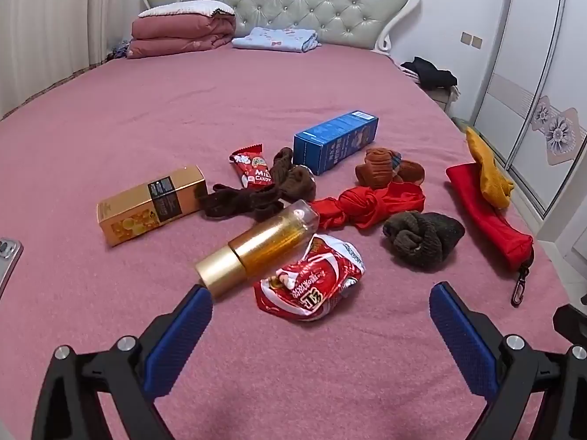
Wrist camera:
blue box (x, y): [335, 140]
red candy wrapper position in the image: [252, 168]
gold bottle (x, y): [258, 247]
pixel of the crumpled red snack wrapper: [309, 284]
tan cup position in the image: not in view
